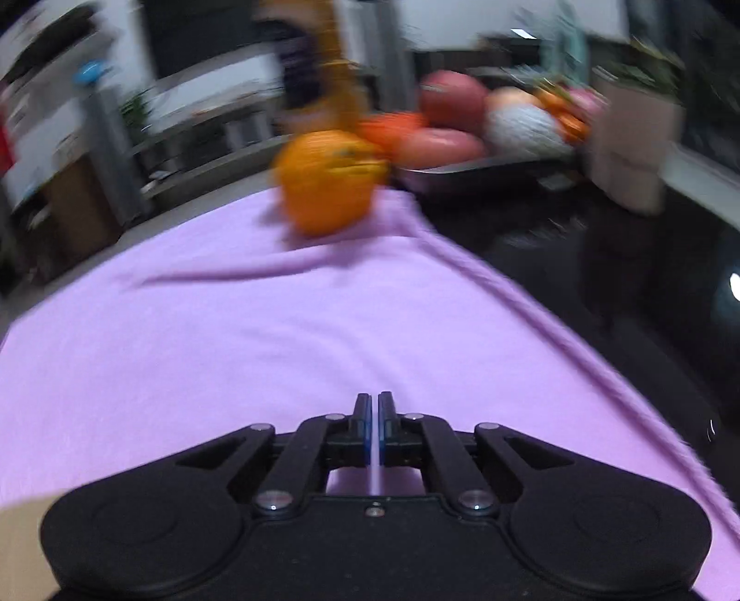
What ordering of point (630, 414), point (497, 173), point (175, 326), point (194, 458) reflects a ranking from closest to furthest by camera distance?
point (194, 458) < point (630, 414) < point (175, 326) < point (497, 173)

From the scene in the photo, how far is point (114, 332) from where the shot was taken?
0.873 ft

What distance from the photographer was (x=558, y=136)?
0.307 m

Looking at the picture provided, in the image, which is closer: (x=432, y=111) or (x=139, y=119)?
(x=432, y=111)

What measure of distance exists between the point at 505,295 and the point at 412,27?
2.415 m

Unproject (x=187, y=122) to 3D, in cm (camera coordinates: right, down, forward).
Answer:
(-112.7, -117.2, 155.9)

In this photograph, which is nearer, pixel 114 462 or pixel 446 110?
pixel 114 462

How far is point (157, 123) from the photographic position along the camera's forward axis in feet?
5.186

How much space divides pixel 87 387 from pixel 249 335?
17.4cm

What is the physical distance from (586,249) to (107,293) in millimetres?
521

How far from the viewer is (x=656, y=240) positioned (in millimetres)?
238

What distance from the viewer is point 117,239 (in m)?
1.703

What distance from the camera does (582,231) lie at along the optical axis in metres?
0.260

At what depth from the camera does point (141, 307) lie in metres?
0.287

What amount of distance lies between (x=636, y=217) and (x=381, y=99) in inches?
82.09

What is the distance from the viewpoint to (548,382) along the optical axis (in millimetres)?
159

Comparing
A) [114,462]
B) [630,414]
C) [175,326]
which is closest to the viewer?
[630,414]

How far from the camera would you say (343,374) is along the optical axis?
0.615ft

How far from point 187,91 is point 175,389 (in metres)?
2.277

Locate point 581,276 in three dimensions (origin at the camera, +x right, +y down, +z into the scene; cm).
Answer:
(14.8, -3.1, 21.5)

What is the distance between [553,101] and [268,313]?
16.11 inches

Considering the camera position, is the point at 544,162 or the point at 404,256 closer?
the point at 404,256

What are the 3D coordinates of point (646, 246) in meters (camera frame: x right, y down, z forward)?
(0.243, -0.066, 0.233)
